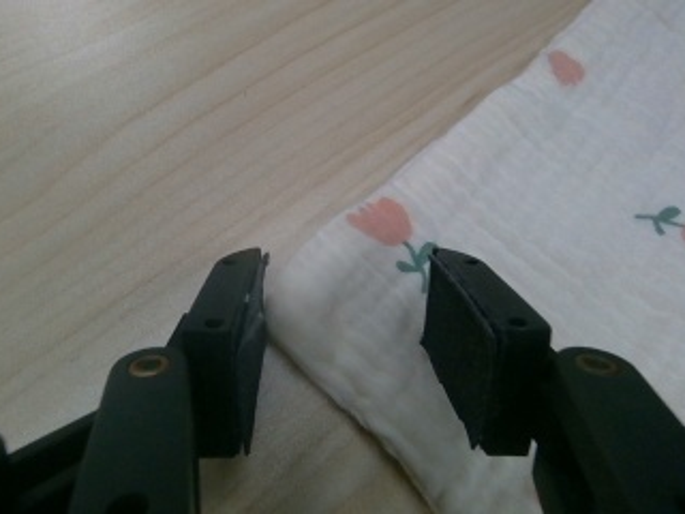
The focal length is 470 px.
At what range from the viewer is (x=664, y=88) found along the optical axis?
0.188 m

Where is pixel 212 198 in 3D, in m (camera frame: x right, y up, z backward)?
(-0.035, 0.016, -0.122)

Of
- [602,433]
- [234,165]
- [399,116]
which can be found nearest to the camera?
[602,433]

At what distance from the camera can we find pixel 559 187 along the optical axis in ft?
0.502

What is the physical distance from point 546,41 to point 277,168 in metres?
0.124

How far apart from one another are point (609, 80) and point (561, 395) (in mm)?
161

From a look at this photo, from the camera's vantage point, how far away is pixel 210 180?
0.124 m

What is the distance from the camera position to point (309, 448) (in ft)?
0.336

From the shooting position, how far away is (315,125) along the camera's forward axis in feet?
0.463

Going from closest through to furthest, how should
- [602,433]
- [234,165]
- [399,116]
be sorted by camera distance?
[602,433] → [234,165] → [399,116]

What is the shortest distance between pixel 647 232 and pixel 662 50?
3.73 inches

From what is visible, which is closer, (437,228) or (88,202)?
(88,202)

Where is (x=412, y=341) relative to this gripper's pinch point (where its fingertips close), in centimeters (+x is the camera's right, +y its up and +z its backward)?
(1.5, -1.1, 1.2)

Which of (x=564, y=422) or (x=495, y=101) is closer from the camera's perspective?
(x=564, y=422)

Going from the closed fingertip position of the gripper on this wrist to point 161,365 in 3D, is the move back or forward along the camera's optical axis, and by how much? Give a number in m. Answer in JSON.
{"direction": "back", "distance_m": 0.049}

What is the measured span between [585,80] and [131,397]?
0.188m

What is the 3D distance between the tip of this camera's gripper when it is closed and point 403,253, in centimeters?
2.4

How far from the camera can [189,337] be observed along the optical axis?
69 millimetres

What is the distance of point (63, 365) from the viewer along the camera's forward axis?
97 millimetres

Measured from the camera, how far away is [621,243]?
14.9cm

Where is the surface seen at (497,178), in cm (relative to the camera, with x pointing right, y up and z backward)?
(4.8, 2.4, -14.9)

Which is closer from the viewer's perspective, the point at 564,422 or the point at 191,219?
the point at 564,422

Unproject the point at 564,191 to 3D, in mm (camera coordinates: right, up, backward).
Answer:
(69, 21, -153)

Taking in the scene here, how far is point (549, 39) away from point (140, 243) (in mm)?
169

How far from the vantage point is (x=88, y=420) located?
63mm

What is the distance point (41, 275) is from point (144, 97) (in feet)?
0.195

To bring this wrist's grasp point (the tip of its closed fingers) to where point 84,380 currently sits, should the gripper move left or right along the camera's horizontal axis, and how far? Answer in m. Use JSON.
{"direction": "left", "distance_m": 0.056}
